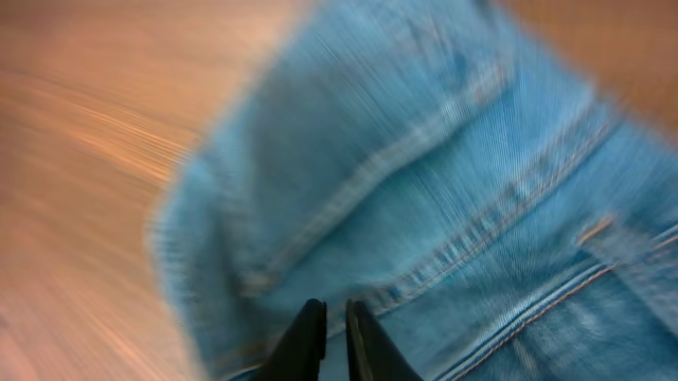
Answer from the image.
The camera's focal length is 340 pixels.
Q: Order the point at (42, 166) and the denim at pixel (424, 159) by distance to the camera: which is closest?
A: denim at pixel (424, 159)
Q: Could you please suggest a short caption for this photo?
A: Crumpled denim on a wooden surface
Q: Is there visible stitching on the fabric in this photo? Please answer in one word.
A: Yes
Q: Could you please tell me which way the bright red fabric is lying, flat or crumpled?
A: The fabric is blue rather than red, and it is lying crumpled.
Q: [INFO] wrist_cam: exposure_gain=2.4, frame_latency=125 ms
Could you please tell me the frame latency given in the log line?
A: 125 ms
